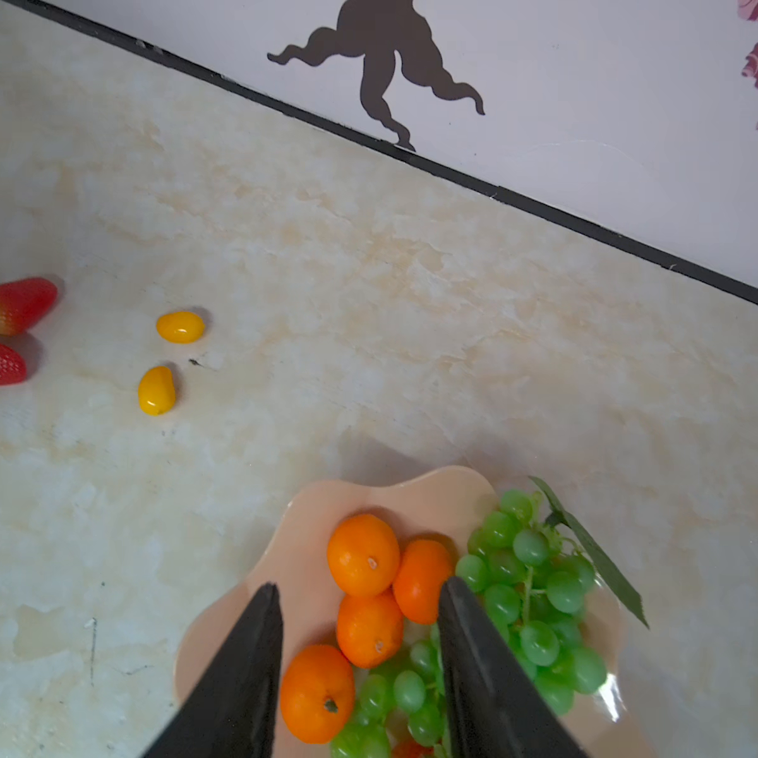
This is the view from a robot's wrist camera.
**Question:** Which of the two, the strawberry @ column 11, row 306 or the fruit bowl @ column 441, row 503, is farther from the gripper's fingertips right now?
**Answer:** strawberry

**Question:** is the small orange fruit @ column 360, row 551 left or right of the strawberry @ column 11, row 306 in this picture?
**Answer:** right

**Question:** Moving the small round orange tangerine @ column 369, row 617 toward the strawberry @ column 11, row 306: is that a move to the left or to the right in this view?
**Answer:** left

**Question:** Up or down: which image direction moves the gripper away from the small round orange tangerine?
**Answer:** up

